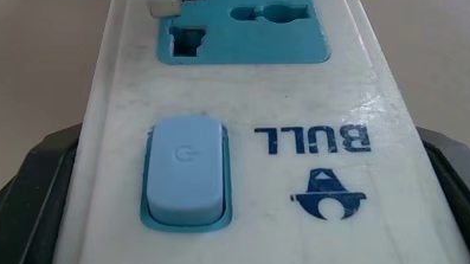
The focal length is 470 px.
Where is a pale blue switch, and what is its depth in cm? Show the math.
Location: (186, 162)
Opposite edges: (147, 171), (224, 171)
Apparent size = 224 - 147 = 77 px
Physical size ≈ 1.1 cm
Distance from the camera = focal length * physical size / apparent size = 470 * 1.1 / 77 = 6.7 cm
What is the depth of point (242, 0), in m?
0.099
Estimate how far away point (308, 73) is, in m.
0.083
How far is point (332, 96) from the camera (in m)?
0.079
